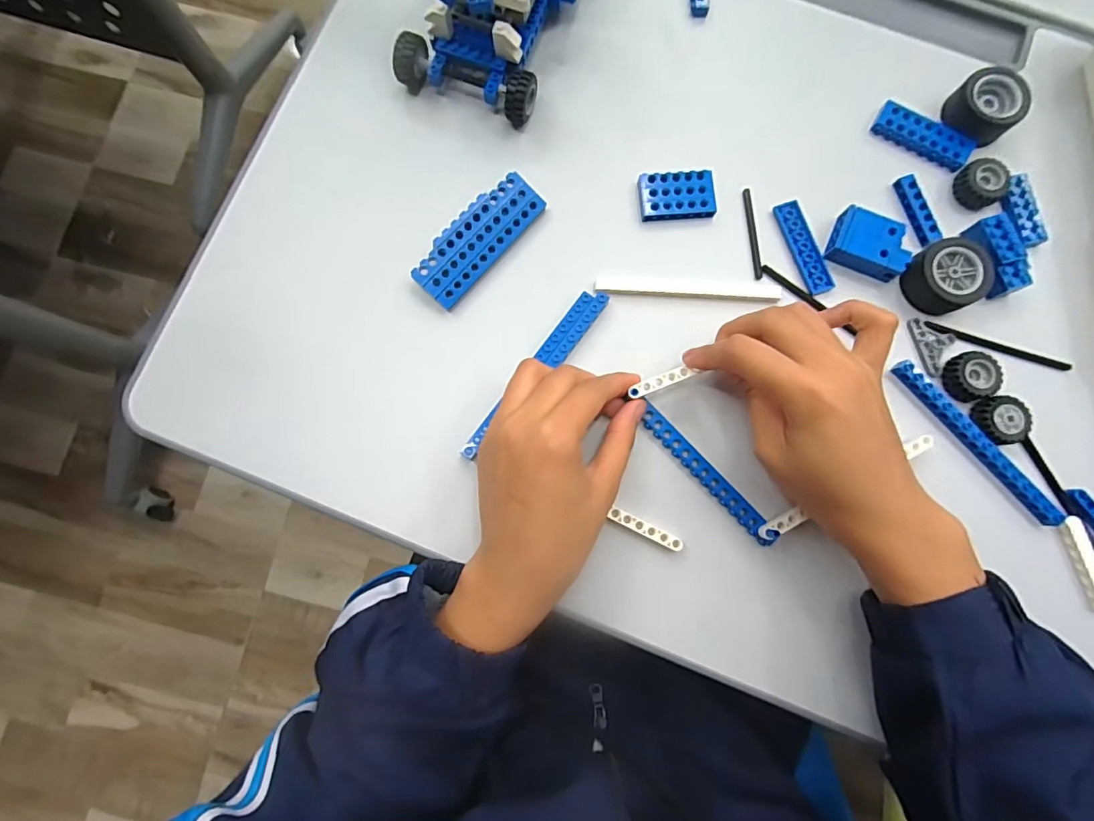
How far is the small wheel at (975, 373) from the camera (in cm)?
31.0
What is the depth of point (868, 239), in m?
0.312
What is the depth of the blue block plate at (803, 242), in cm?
32.5
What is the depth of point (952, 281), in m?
0.305
